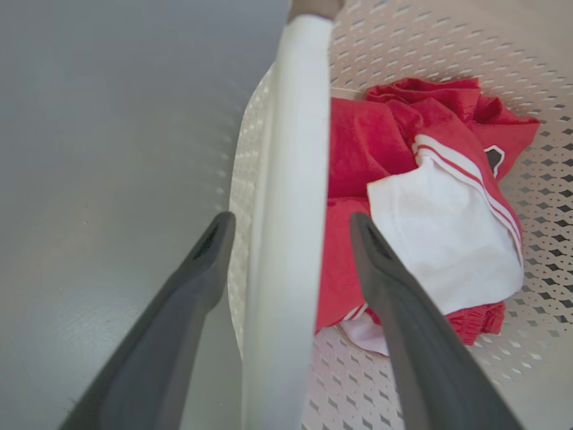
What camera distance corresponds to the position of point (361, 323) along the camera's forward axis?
20.7cm

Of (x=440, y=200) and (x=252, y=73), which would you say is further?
(x=252, y=73)

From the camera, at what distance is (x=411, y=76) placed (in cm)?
18.3

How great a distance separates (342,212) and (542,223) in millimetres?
182

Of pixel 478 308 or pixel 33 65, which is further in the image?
pixel 478 308

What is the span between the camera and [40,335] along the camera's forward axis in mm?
174

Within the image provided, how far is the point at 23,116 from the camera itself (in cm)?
15.0

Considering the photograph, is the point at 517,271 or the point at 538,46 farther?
the point at 517,271

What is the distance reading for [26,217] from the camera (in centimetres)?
15.9

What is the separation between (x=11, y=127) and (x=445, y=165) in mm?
235

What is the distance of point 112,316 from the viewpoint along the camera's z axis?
0.624 ft

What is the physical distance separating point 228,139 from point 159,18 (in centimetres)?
8.2

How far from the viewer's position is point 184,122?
0.185m

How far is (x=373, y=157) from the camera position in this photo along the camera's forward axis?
0.519ft

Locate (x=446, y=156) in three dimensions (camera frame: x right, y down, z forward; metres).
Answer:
(0.085, -0.031, 0.154)

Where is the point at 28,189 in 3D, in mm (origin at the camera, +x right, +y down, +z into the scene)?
(-146, -14, 157)

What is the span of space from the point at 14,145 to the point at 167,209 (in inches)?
3.49

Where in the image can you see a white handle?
(288,120)
